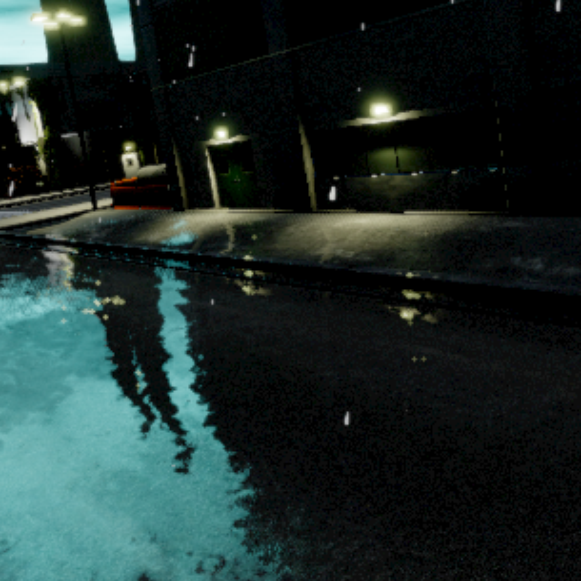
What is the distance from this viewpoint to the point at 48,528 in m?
5.46

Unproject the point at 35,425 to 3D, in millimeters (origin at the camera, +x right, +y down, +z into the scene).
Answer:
(-2775, 1419, 7498)

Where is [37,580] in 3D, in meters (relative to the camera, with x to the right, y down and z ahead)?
(-1.72, 1.95, 4.87)

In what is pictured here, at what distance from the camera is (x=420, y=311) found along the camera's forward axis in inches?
346

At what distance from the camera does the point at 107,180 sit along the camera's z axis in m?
58.3

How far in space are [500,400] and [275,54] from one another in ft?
49.9

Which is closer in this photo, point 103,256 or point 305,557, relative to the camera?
point 305,557

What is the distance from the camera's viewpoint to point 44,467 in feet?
21.3

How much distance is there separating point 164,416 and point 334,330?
2.64 meters

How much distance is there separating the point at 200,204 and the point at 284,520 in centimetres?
2081

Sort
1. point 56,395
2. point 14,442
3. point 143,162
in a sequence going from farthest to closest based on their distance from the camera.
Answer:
point 143,162 → point 56,395 → point 14,442

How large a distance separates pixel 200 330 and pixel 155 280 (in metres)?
4.46

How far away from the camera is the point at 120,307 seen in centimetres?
1209

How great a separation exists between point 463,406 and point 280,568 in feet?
7.85

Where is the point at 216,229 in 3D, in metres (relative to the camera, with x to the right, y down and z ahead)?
(-2.33, -2.07, 20.05)

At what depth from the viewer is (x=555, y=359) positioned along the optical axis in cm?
649

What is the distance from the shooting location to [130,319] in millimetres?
11174

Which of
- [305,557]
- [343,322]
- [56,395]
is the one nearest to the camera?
[305,557]

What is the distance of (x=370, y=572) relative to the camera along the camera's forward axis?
4185 millimetres

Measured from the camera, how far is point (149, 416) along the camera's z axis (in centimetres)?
714

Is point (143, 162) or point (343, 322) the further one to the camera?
point (143, 162)

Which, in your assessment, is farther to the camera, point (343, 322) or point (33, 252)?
point (33, 252)

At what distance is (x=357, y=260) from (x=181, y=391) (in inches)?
258
